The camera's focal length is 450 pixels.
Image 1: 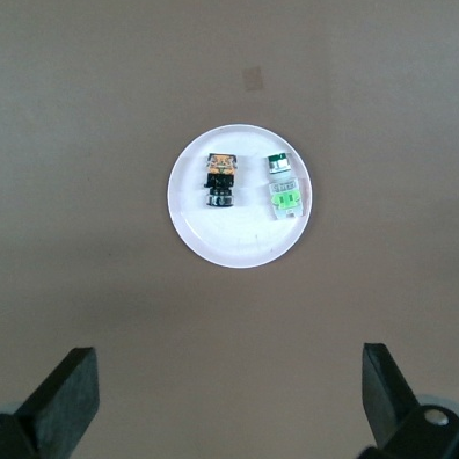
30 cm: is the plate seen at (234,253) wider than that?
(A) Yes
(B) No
B
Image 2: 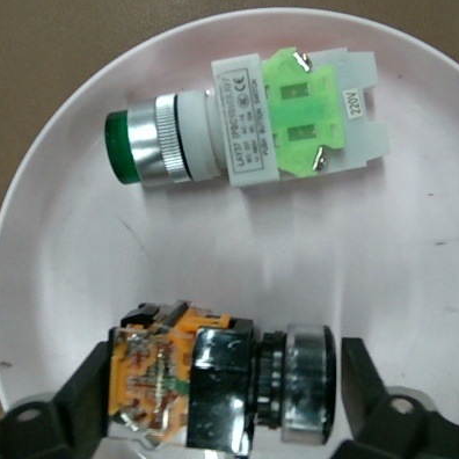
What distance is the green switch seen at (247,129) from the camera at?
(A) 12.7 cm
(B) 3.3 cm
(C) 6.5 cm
A
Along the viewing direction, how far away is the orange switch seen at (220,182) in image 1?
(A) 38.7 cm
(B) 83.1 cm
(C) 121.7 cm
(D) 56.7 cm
D
